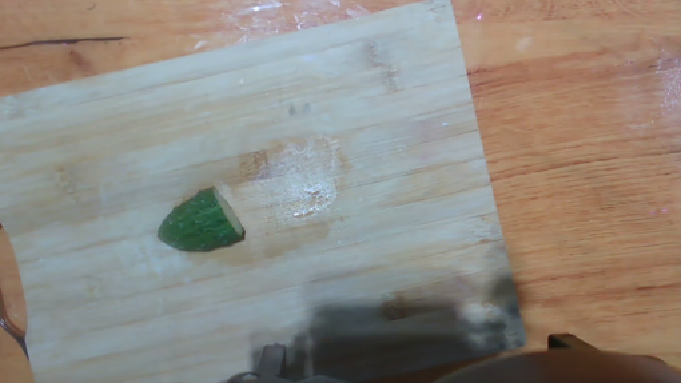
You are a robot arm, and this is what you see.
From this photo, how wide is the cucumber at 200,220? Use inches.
1.8 in

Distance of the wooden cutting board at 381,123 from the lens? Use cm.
40.8 cm

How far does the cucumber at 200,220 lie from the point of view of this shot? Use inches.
14.7 in

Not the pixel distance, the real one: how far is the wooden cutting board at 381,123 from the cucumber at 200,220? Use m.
0.137 m

